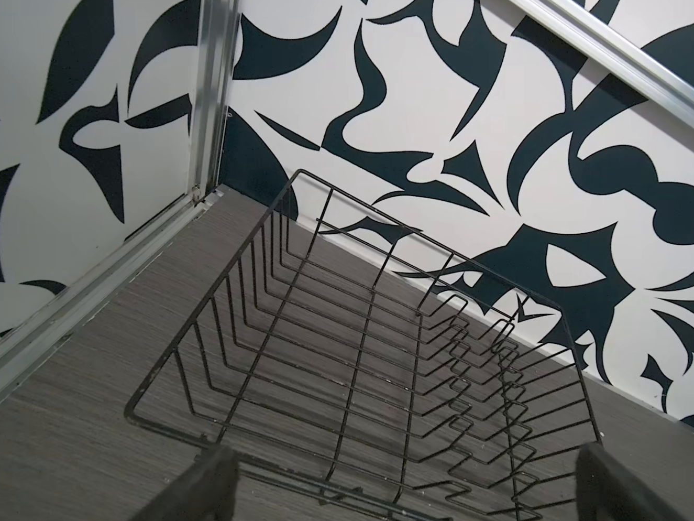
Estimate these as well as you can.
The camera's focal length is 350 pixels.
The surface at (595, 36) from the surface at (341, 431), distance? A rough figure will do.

The distance of the surface at (595, 36) from the surface at (341, 431) is about 50 cm.

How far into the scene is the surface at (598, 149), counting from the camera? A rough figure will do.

The distance from the camera to the surface at (598, 149) is 44 cm.

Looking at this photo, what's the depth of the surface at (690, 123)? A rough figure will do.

The camera is separated from the surface at (690, 123) by 36 cm.

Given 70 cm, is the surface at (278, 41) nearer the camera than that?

yes

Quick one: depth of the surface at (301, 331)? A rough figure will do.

Looking through the camera, the surface at (301, 331) is about 46 cm away.

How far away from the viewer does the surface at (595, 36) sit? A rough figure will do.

The camera is separated from the surface at (595, 36) by 36 cm.

